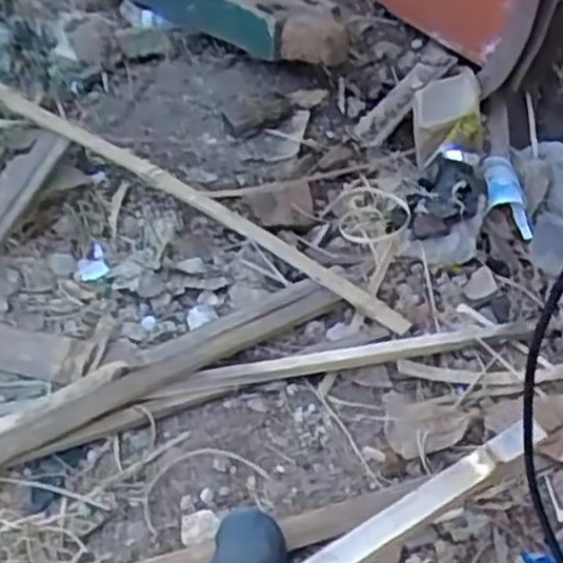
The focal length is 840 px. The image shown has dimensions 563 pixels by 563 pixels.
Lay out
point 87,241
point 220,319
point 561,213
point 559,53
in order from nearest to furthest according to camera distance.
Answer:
point 220,319 → point 87,241 → point 561,213 → point 559,53

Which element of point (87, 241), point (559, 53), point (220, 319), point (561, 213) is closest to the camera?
point (220, 319)

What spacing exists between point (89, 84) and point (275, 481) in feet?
1.795

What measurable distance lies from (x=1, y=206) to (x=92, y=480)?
30.2 cm

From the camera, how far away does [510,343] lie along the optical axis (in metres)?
0.713

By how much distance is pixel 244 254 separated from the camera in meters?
0.804

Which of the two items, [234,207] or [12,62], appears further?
[12,62]

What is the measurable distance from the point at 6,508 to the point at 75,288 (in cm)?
22.2

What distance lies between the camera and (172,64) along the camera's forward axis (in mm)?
1024

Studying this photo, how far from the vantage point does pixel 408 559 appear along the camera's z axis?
0.579 metres

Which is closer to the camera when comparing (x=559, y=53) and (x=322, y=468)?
(x=322, y=468)

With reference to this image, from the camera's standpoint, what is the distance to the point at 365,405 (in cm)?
68.8

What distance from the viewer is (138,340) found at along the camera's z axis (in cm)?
73.4

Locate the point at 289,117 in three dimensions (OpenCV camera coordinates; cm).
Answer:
(1.0, -18.3, 93.7)

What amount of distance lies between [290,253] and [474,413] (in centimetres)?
23.8

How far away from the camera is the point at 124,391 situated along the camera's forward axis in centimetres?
65.7

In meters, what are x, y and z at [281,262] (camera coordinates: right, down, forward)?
(0.000, -0.018, 0.792)

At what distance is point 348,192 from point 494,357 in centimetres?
24.8

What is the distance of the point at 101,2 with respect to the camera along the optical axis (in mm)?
1118

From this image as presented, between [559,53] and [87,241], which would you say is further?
[559,53]

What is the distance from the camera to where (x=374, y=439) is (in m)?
0.656

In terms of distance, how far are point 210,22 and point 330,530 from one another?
2.184 feet

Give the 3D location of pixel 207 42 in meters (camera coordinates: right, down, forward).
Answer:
(-0.092, -0.298, 1.052)
